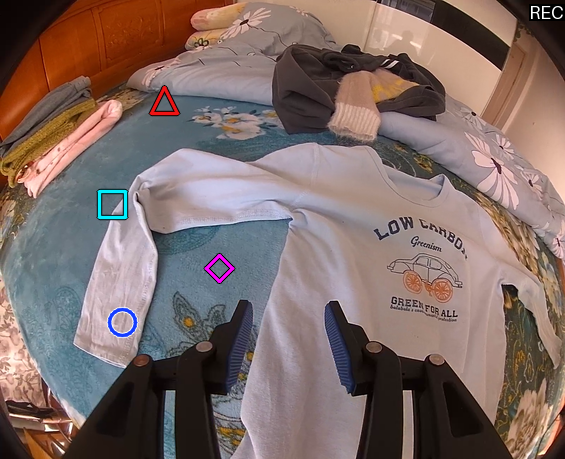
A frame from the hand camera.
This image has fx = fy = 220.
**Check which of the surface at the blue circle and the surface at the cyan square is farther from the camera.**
The surface at the cyan square

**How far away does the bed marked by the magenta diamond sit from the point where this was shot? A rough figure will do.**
Approx. 19 cm

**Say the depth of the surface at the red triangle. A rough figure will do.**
Approx. 40 cm

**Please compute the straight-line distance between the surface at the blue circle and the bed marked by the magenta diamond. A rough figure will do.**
Approx. 11 cm

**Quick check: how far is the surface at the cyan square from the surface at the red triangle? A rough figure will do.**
Approx. 39 cm

